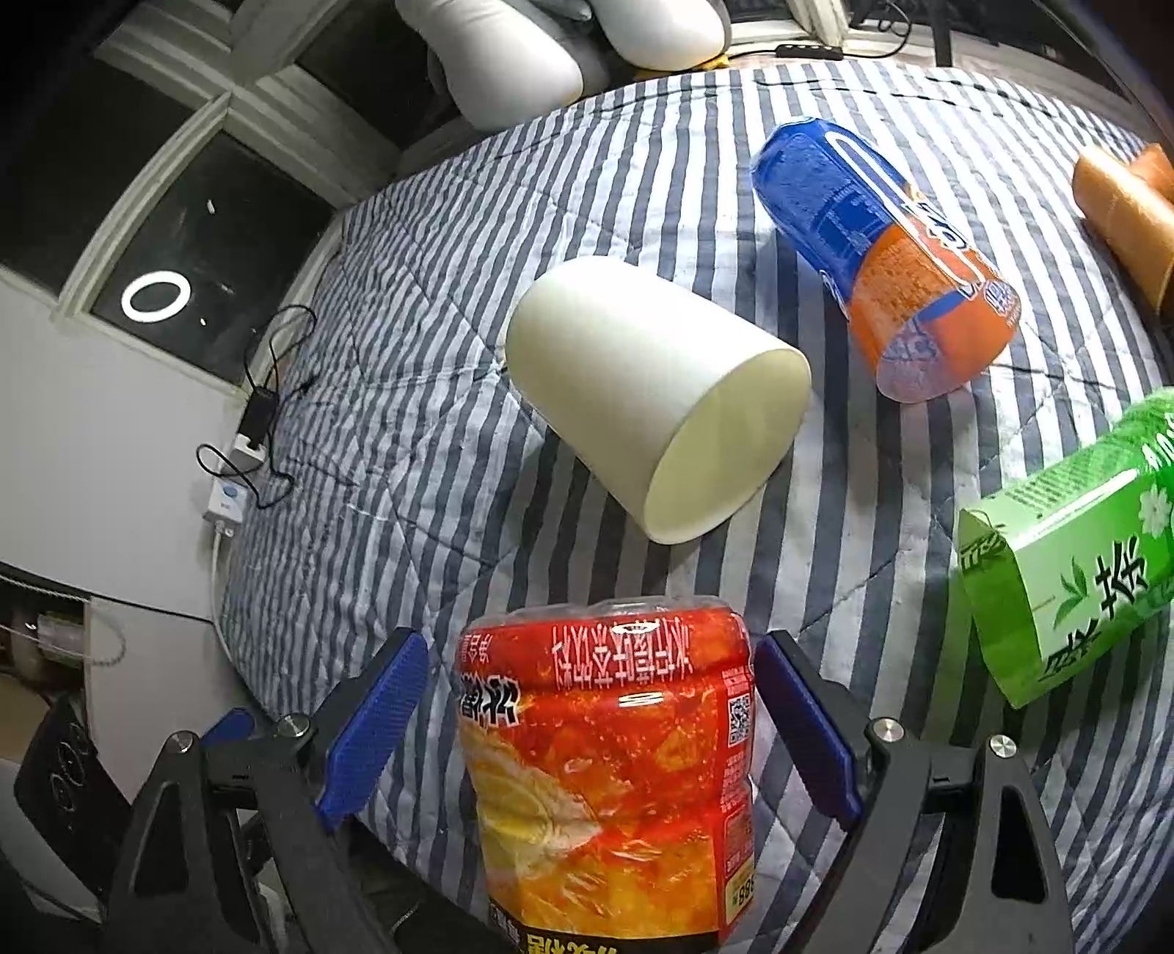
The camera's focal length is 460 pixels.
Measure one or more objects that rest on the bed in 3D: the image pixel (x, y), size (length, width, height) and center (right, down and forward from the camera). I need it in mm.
1. white paper cup: [682, 407], [91, 70, 72], [22, -32, 159] mm

